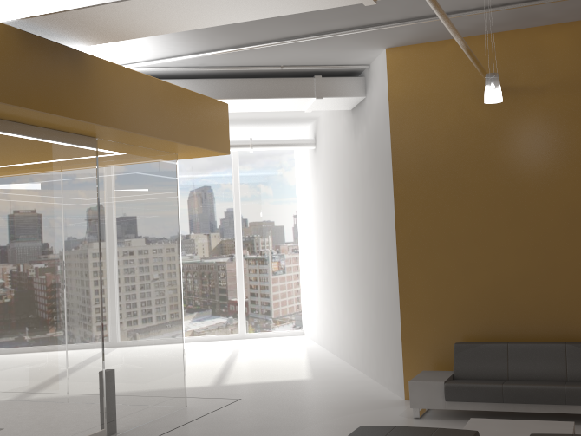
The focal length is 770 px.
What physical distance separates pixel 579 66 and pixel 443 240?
8.58ft

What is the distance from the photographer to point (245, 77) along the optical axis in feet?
36.7

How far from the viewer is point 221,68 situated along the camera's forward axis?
10489mm

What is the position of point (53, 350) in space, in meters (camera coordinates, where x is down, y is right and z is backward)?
(1.31, -2.35, -7.63)

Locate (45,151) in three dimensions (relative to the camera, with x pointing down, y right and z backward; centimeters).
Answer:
(-67, -245, -769)

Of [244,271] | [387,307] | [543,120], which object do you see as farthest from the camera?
[244,271]

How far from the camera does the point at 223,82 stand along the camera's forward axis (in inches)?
424

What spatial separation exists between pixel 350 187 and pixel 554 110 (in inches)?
154

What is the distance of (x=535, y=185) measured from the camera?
9.19 metres

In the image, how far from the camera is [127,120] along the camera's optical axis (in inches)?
322

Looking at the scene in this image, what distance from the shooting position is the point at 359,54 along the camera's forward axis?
33.3 feet

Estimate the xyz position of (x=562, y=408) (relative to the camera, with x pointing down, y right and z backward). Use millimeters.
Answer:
(1990, 2837, -8052)

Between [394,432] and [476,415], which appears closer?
[394,432]

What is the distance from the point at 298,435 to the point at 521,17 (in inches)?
209

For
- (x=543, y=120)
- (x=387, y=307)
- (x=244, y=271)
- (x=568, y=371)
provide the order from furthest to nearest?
(x=244, y=271), (x=387, y=307), (x=543, y=120), (x=568, y=371)

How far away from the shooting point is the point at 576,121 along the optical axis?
29.7ft

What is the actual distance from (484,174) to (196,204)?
928cm

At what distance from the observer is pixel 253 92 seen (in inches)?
426

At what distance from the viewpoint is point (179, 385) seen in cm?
980

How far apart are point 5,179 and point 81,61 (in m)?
1.37

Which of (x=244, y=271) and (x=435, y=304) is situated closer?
(x=435, y=304)

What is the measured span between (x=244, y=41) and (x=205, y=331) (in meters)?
9.49

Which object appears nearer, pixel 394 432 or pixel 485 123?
pixel 394 432
